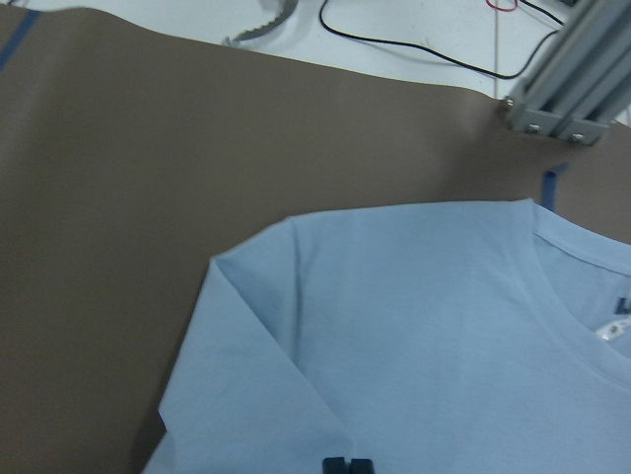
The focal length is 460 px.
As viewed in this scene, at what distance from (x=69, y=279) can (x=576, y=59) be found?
32.9 cm

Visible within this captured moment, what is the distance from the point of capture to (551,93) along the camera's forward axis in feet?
1.001

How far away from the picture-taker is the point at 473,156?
0.329 m

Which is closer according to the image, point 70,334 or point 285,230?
point 70,334

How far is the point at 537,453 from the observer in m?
0.247

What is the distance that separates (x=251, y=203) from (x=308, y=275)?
60mm

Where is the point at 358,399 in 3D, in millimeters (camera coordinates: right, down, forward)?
(23, 87, 251)

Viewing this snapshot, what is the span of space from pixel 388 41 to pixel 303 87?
0.227 meters

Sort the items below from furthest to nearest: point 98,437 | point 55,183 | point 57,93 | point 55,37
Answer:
point 55,37, point 57,93, point 55,183, point 98,437

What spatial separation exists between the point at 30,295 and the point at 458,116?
30.7 centimetres

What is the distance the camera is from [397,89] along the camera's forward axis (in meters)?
0.348

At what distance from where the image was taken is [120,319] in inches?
10.07

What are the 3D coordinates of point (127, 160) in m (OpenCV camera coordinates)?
(-0.123, -0.052, 0.299)

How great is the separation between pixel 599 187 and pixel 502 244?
0.096 meters

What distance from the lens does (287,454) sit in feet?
0.650

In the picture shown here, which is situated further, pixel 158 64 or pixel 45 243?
pixel 158 64

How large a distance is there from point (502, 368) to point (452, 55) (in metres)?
0.384

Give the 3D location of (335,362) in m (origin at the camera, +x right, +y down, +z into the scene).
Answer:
(0.011, 0.069, 0.258)

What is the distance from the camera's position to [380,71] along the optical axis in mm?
499

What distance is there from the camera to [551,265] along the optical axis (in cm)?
29.8

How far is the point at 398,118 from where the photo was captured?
337 millimetres

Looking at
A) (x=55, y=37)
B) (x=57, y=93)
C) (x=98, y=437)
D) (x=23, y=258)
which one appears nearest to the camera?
(x=98, y=437)
